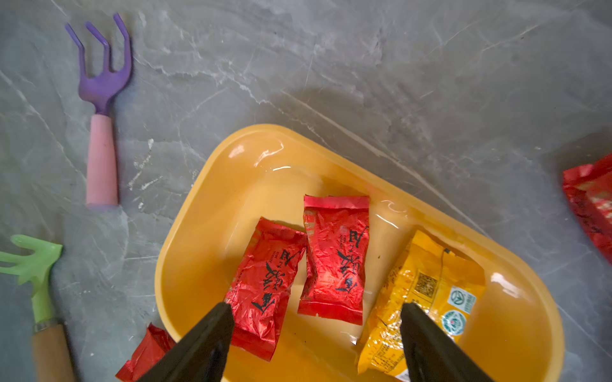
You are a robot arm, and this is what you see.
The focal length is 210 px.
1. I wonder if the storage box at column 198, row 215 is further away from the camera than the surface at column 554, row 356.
yes
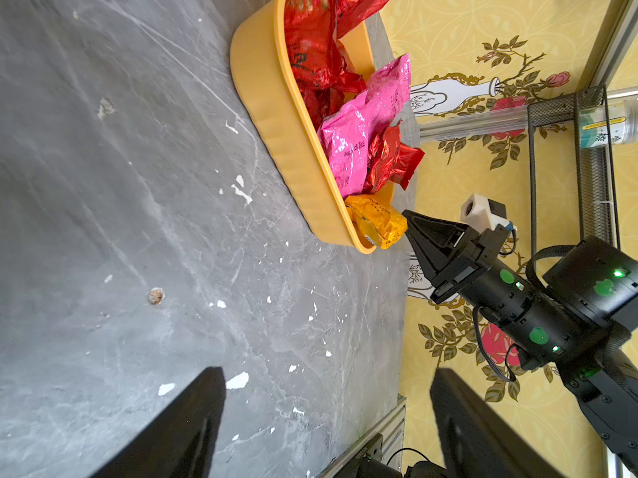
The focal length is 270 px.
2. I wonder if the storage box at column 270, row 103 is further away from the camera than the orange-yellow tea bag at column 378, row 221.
no
